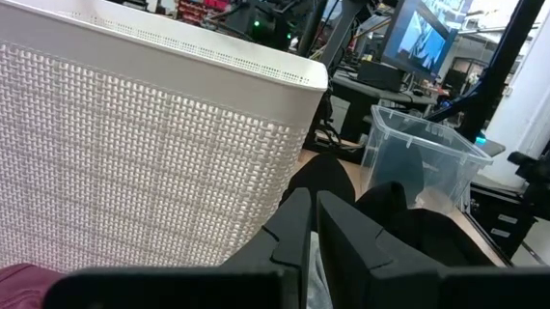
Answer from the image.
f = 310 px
Is it true that the part of the black cloth @ x=425, y=230 is anywhere but the right half of the image?

No

I want a half-size crop that excludes the part of the maroon cloth @ x=11, y=289. Which half do I discard, left or right?

Left

